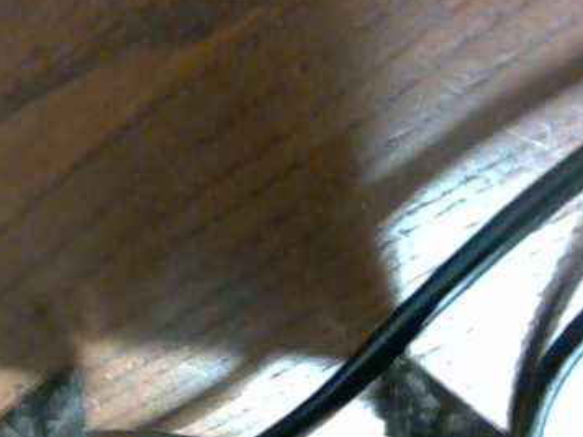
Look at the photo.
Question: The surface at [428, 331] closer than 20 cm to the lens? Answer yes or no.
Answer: yes

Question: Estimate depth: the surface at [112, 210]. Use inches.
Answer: 3 in

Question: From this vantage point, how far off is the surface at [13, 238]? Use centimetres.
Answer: 9 cm

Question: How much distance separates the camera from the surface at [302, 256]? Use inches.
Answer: 3 in

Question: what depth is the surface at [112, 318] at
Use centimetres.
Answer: 9 cm

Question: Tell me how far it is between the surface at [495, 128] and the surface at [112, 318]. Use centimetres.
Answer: 7 cm

